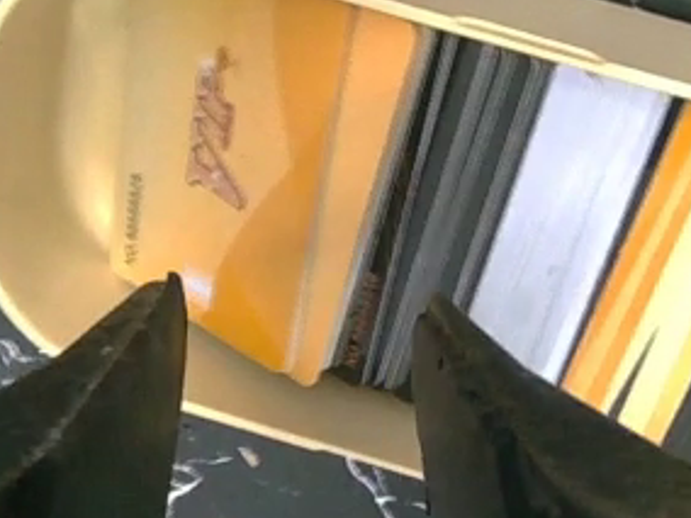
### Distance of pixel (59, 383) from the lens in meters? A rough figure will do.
0.10 m

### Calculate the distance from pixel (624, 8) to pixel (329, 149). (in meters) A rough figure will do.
0.06 m

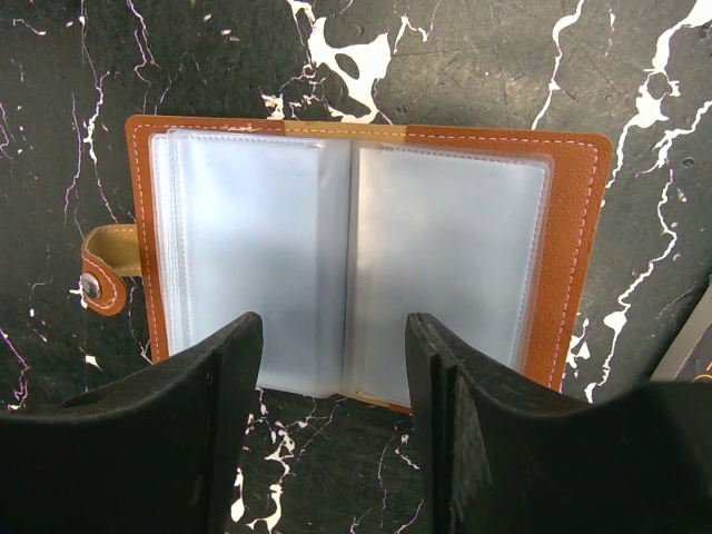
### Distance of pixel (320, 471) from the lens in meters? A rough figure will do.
0.20 m

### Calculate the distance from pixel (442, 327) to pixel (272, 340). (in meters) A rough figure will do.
0.06 m

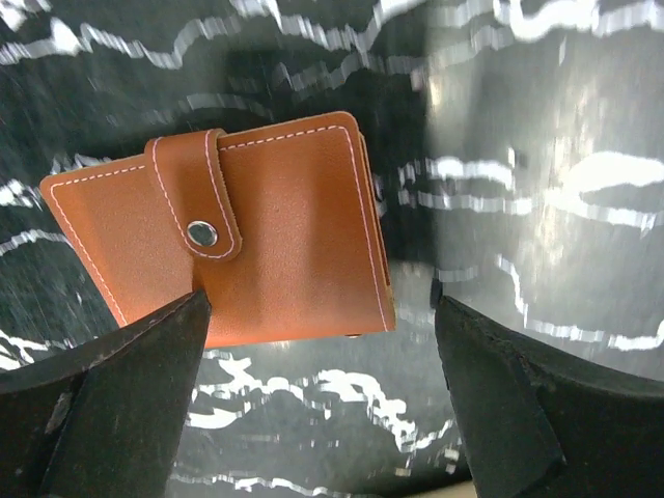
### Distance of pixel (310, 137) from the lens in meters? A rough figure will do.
0.11 m

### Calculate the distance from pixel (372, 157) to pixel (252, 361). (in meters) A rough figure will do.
0.10 m

